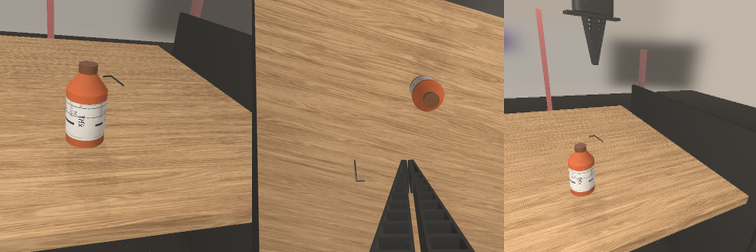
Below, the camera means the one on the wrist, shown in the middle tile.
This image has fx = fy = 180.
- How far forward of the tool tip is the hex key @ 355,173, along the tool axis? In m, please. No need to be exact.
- 0.34 meters
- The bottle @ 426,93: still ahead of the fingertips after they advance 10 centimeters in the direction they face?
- yes
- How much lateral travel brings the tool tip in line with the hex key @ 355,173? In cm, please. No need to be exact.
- left: 13 centimeters
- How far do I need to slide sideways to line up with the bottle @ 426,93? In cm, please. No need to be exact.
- right: 5 centimeters
